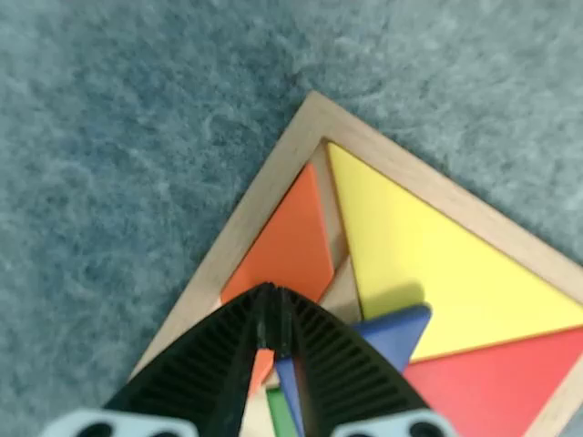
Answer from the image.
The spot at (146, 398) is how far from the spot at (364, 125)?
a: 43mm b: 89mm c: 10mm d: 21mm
b

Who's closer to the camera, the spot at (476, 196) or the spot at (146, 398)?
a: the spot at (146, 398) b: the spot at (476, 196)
a

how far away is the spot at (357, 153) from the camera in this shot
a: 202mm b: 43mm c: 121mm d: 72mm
c

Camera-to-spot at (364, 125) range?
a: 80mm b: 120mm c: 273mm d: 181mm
b

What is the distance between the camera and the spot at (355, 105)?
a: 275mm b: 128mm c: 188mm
b

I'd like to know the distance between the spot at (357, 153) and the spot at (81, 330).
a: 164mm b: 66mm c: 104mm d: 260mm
c

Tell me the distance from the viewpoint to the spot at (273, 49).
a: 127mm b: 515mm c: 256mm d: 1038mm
a

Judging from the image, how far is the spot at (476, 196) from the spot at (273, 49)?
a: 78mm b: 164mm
a

